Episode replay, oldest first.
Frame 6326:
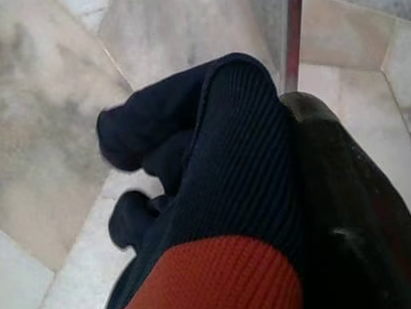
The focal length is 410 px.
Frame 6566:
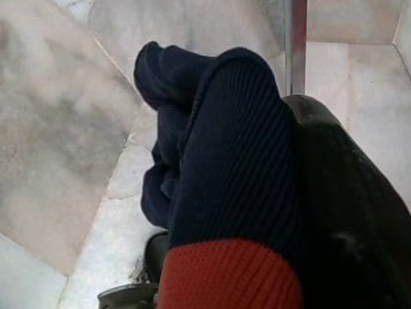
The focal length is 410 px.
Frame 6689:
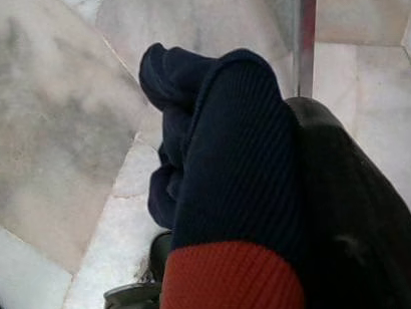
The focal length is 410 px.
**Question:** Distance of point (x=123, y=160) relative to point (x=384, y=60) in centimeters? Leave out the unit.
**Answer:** 47.3

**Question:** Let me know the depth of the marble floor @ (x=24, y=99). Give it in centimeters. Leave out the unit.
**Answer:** 65.9

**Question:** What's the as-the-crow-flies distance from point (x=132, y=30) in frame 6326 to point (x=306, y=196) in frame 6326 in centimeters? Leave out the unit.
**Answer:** 70.4

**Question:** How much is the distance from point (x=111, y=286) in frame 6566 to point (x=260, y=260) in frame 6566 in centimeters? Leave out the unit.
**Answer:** 63.4

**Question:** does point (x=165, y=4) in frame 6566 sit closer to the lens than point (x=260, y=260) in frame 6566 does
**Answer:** nope

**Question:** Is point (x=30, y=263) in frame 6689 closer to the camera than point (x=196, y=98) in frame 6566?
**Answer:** nope

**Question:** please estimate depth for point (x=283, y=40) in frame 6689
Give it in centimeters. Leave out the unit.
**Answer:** 66.7

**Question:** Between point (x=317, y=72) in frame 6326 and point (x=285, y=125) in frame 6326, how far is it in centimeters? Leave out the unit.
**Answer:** 70.3

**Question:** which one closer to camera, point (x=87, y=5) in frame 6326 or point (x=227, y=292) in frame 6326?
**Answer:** point (x=227, y=292) in frame 6326

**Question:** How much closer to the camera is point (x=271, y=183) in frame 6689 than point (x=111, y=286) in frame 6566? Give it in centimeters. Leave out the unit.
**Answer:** 58.9

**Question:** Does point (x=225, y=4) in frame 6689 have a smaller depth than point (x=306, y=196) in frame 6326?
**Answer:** nope

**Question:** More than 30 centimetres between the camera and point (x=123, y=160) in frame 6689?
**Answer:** yep

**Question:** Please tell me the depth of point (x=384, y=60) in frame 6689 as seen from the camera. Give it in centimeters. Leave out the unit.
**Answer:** 67.5

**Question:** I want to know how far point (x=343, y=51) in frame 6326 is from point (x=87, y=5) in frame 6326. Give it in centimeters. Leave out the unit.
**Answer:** 47.9

